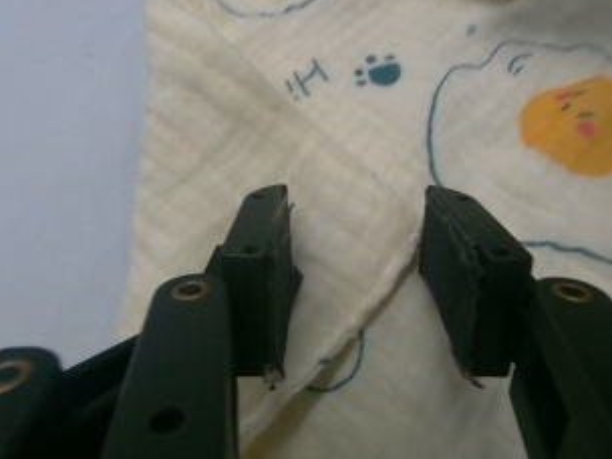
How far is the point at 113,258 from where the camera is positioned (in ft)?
0.394

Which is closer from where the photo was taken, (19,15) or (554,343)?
(554,343)

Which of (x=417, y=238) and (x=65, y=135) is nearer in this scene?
(x=417, y=238)

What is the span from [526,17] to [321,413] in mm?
138

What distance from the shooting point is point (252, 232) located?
8.2 cm

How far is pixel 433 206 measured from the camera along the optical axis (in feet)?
0.307

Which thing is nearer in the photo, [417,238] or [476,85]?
[417,238]

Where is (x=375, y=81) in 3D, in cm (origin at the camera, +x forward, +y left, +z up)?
(13.2, -2.1, 4.5)

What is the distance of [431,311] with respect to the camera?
3.83 inches

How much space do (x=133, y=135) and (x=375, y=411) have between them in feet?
0.347

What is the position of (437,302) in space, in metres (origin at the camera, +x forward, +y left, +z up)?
(0.092, -0.028, -0.016)

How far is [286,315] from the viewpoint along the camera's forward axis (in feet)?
0.300

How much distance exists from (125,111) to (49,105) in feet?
0.087

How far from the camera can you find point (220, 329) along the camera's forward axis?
2.51 inches

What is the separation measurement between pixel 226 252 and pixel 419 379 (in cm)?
4.9

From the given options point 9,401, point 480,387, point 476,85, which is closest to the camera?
point 9,401

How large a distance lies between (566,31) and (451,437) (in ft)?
0.431

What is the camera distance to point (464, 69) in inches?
5.27

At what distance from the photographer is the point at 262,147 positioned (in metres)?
0.117

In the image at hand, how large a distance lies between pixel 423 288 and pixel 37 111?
0.435 feet

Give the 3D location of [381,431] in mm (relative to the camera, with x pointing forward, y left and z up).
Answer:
(87, -15, -41)

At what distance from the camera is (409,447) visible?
0.086 meters

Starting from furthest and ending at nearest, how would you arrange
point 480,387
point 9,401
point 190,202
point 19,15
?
point 19,15 > point 190,202 > point 480,387 > point 9,401
